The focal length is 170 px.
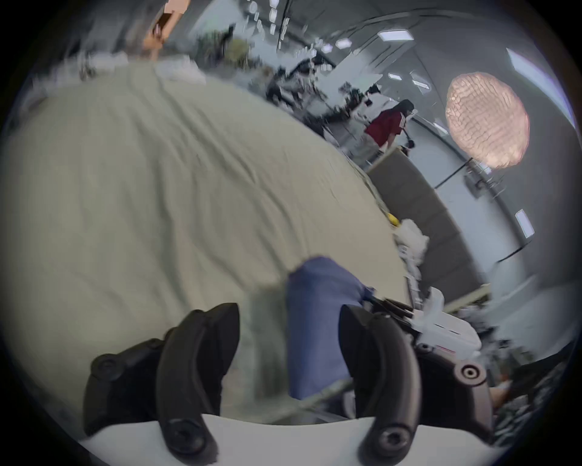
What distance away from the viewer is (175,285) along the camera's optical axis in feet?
0.419

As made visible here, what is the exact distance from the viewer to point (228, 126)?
343 mm

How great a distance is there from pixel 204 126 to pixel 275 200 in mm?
227

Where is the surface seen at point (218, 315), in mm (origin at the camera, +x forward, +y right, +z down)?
(82, -40, 45)

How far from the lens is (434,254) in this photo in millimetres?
720

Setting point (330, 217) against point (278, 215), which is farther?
point (330, 217)

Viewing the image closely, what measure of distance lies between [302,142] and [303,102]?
153.11 inches

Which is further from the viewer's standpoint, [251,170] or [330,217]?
[330,217]

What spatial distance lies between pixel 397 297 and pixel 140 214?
621 mm

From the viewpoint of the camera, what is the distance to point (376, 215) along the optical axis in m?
0.733

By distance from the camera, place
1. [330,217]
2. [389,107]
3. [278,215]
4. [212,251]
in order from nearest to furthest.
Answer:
[212,251] → [278,215] → [330,217] → [389,107]

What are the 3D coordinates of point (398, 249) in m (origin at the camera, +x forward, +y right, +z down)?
(0.727, 0.515, 0.076)

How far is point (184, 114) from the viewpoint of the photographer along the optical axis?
0.265 m

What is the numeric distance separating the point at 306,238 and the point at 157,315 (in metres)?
0.241

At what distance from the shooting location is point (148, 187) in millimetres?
152

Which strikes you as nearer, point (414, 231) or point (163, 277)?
point (163, 277)

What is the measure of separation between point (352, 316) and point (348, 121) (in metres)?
3.060

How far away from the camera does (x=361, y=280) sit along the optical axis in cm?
34.6

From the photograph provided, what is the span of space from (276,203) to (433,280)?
36.44 inches

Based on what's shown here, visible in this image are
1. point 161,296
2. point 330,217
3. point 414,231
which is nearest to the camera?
point 161,296

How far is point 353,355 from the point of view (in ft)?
0.249

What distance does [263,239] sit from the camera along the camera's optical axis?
0.753ft

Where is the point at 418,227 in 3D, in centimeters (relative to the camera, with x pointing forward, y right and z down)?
(83.2, 74.8, -3.5)
